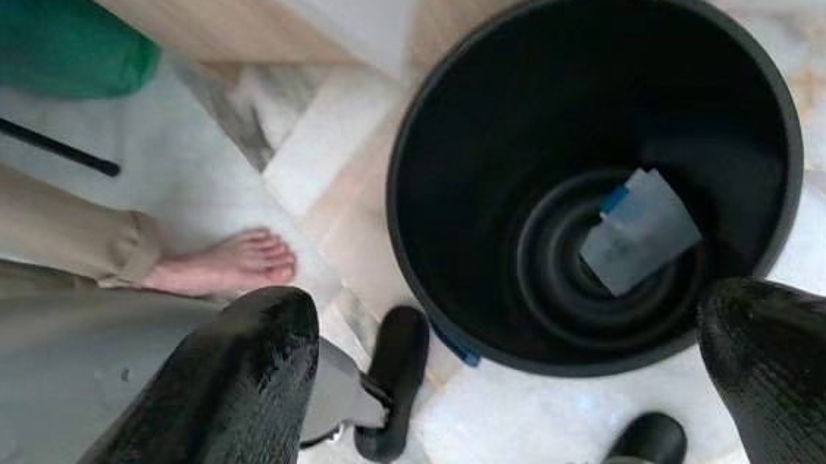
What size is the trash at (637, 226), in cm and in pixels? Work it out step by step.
Physical span ≈ 11.6 cm
Edge pixels: (587, 263), (677, 198)
Apparent span = √((677 - 587)² + (263 - 198)²) = 111 px
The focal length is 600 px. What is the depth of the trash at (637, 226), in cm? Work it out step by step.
Depth = focal length · physical span / apparent span = 600 · 11.6 / 111 = 62.7 cm
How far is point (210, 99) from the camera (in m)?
0.90
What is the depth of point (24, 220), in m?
0.65
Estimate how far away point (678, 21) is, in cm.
39.4
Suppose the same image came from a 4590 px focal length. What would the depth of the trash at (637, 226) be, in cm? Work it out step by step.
Depth = focal length · physical span / apparent span = 4590 · 11.6 / 111 = 479.7 cm
